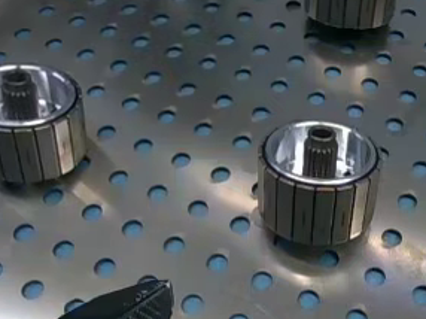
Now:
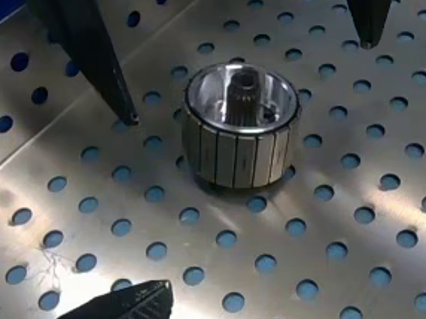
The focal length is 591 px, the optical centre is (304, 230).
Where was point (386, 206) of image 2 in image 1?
[178, 182]
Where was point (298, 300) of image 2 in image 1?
[96, 278]
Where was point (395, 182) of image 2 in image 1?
[186, 160]
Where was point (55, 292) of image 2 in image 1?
out of view
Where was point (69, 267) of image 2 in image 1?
out of view
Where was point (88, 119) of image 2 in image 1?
out of view
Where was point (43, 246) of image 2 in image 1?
out of view
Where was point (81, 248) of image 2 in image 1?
out of view
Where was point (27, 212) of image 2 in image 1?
out of view
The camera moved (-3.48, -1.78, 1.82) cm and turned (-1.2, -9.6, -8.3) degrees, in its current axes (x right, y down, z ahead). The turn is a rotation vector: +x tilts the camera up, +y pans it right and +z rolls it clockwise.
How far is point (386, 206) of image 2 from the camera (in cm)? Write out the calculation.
Same point in image 1: (178, 182)
Lens distortion: small
Without the rotation = (178, 182) rotated by (1.2, 9.6, 8.3) degrees = (287, 160)
Shift in x = 287 - 386 = -99 px
Pixels from centre = 287 - 304 = -17 px
Depth = (focal length * move right - pixels from centre * move ahead) / shift = (591 * (-3.48) - (-17) * 1.82) / (-99) = (-2056.68 - (-30.94)) / (-99) = -2025.74 / (-99) = 20.5 cm
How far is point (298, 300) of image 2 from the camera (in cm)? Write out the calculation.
Same point in image 1: (96, 278)
Lens distortion: small
Without the rotation = (96, 278) rotated by (1.2, 9.6, 8.3) degrees = (198, 242)
Shift in x = 198 - 298 = -100 px
Pixels from centre = 198 - 304 = -106 px
Depth = (focal length * move right - pixels from centre * move ahead) / shift = (591 * (-3.48) - (-106) * 1.82) / (-100) = (-2056.68 - (-192.92)) / (-100) = -1863.76 / (-100) = 18.6 cm
